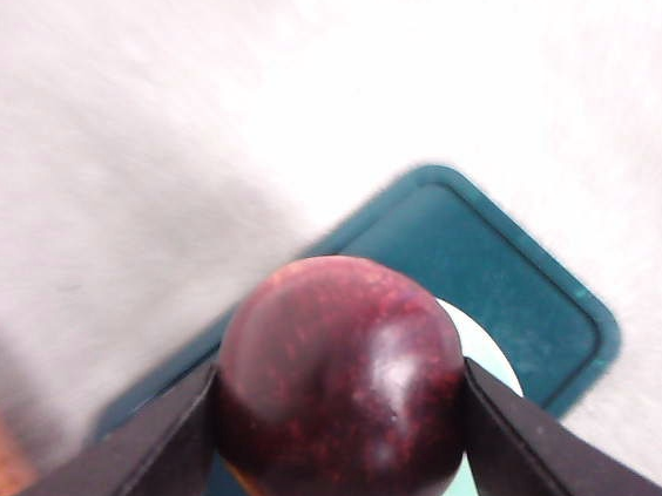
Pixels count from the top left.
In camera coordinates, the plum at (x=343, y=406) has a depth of 100 millimetres.
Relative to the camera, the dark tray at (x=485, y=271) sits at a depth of 318 millimetres.
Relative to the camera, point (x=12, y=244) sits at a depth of 321 millimetres.
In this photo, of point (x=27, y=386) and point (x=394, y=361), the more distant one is point (x=27, y=386).
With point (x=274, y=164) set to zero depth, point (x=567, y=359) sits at -47 millimetres.
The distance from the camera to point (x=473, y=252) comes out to 322 millimetres.
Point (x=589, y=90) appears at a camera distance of 372 millimetres.
